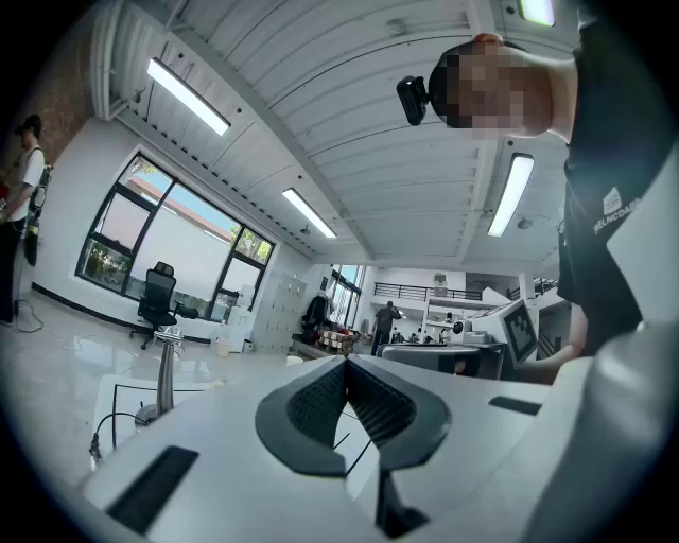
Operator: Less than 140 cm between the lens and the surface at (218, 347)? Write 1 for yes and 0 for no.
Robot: 0
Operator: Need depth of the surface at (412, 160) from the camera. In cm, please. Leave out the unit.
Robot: 141.5
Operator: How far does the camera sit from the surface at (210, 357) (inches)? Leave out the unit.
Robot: 75.9
